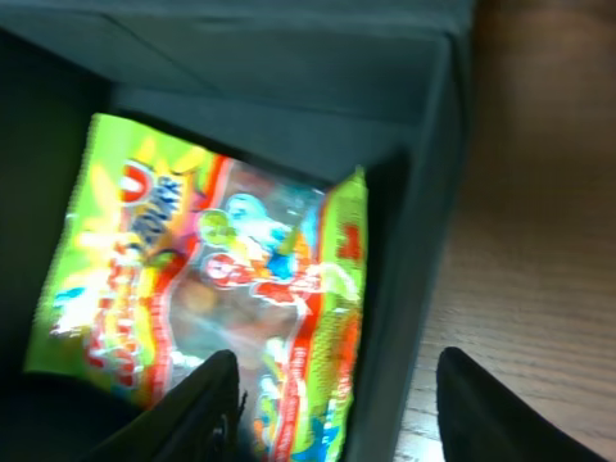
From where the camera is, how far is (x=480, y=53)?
0.17 meters

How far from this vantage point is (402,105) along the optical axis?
158mm

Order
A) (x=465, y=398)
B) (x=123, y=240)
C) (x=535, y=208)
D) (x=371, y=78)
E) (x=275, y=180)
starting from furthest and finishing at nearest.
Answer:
(x=123, y=240), (x=275, y=180), (x=535, y=208), (x=371, y=78), (x=465, y=398)

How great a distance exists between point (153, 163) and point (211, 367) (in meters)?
0.16

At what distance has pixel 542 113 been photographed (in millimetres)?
162

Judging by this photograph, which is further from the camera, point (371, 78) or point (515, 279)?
point (515, 279)

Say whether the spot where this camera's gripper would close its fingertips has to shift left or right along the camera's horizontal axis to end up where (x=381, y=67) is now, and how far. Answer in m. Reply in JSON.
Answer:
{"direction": "right", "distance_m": 0.018}

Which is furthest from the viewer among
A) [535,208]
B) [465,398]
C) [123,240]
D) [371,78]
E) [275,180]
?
[123,240]

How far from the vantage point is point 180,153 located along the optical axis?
21.3 cm

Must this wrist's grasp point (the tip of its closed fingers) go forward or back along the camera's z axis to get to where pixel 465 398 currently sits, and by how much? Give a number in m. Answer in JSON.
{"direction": "back", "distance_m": 0.022}

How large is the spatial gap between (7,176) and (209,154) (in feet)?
0.31

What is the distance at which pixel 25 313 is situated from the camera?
0.751 feet

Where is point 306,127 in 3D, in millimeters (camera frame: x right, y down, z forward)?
(-1, -48, 195)

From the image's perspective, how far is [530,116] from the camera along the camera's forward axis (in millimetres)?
164

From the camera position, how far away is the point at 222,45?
144 millimetres

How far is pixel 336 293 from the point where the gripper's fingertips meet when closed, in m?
0.07

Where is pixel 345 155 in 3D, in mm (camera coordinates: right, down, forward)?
(17, -34, 187)

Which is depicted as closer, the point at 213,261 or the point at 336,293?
the point at 336,293

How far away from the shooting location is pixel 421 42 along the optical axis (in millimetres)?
108

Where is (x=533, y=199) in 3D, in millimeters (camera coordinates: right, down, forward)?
(91, -13, 162)

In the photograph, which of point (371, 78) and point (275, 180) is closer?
point (371, 78)

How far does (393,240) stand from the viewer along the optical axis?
0.18 metres

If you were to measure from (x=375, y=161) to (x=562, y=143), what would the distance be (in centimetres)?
7.5

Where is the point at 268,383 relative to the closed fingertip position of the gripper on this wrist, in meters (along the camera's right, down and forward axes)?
(-0.022, 0.030, 0.083)

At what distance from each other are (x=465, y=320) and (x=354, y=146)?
0.09 metres

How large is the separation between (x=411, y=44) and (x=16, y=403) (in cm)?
24.6

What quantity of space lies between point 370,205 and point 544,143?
75 millimetres
